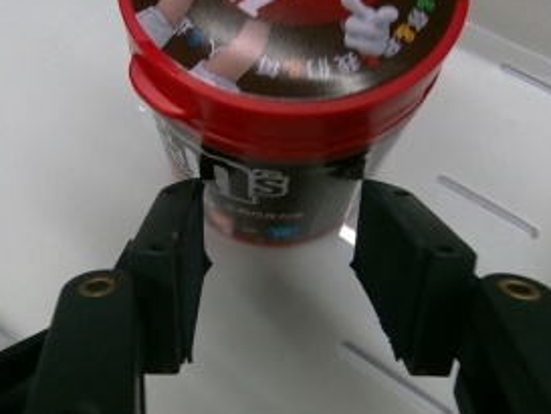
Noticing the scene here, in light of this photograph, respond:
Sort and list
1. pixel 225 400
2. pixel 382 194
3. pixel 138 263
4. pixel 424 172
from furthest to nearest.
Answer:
1. pixel 424 172
2. pixel 225 400
3. pixel 382 194
4. pixel 138 263

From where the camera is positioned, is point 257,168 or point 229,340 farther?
point 229,340

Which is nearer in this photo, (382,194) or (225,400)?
(382,194)

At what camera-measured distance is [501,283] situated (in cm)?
7.1

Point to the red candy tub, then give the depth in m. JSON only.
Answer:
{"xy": [291, 89], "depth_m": 0.074}

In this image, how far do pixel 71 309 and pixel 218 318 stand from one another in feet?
0.242

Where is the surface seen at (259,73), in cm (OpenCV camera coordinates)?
(-0.3, -2.3, 7.4)

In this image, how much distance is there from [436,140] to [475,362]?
99 mm

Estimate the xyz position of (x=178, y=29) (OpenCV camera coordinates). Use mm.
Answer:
(-17, -31, 75)

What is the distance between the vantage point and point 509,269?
14.1 centimetres

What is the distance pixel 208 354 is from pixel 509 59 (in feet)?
0.487

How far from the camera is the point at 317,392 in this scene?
4.96 inches

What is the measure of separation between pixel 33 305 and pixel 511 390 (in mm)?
126

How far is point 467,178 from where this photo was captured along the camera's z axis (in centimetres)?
15.1

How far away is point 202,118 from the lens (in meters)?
0.079

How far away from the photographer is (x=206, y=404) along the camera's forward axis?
12.3 centimetres

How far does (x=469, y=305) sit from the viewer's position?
7.4cm

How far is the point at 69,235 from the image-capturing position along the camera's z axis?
0.448 ft
